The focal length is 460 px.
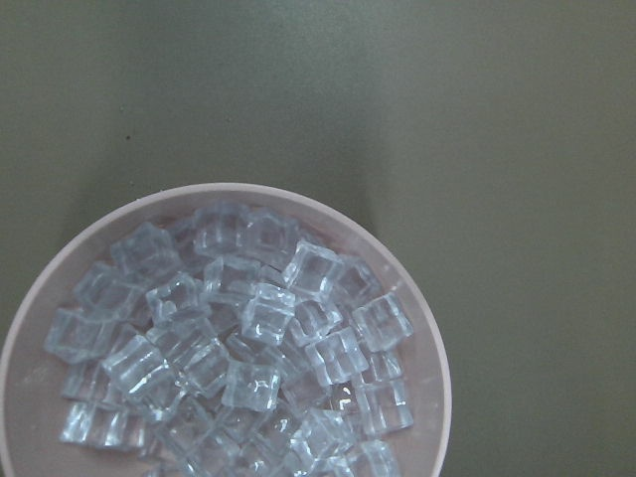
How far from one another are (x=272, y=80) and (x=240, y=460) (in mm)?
225

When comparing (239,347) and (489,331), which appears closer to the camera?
(239,347)

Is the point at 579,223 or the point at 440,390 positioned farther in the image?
the point at 579,223

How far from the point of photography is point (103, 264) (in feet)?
0.705

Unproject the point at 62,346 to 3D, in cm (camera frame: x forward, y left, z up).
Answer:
(21.6, 12.1, -5.1)

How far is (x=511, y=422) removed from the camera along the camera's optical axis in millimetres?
310

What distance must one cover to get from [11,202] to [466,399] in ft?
1.055

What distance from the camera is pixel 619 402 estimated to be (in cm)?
31.4

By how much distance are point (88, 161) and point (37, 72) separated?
6.3cm

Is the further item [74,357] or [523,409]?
[523,409]

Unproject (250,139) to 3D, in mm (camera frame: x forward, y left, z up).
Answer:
(294, 44, 62)

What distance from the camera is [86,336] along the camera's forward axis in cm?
22.5

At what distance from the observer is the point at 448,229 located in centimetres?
30.2

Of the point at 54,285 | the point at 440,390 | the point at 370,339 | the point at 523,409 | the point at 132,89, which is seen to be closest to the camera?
the point at 54,285

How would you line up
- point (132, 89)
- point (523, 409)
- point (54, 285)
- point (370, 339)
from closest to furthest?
point (54, 285) → point (370, 339) → point (132, 89) → point (523, 409)

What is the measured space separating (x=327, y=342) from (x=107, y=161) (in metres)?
0.179

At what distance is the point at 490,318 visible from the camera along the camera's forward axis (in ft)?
1.006

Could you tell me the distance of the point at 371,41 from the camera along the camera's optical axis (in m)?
0.294

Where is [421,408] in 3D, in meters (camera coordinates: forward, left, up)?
(0.233, -0.052, -0.087)

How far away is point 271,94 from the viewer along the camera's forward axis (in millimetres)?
293

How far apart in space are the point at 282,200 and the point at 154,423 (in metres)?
0.140

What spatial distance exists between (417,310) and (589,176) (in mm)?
174

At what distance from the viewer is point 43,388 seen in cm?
21.0
